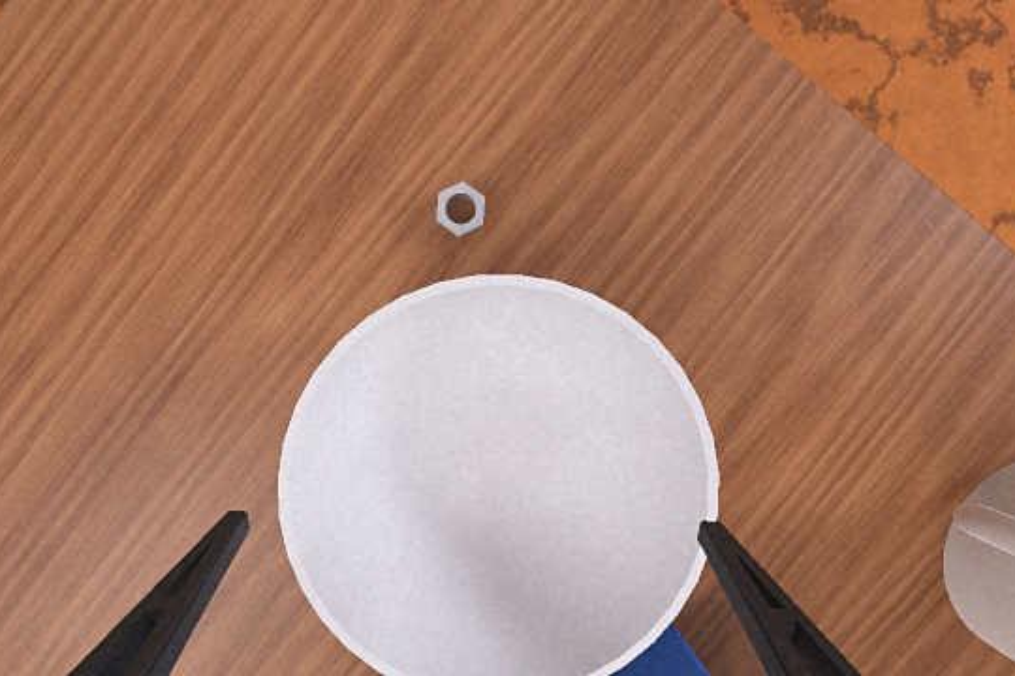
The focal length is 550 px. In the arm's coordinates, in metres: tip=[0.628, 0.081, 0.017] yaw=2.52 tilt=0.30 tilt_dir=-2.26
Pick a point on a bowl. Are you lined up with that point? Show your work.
Bowl: pixel (497, 483)
Where the gripper would land: (469, 441)
Error right in the picture ≈ 0.010 m
Error up in the picture ≈ -0.015 m
Picture right, in the arm's axes = (cos(yaw), sin(yaw)) = (cos(2.52), sin(2.52)) = (-0.813, 0.582)
Picture up, in the arm's axes = (-sin(yaw), cos(yaw)) = (-0.582, -0.813)
Move = error right × picture right + error up × picture up = 0.010 × (-0.813, 0.582) + (-0.015) × (-0.582, -0.813) = (0.001, 0.018) m
Target = tip + move = (0.628, 0.081) + (0.001, 0.018) = (0.629, 0.099) m
Distance to move = √(0.001² + 0.018²) = 0.018 m
Lined up (within 0.02 m)? 0.018 < 0.02, so yes
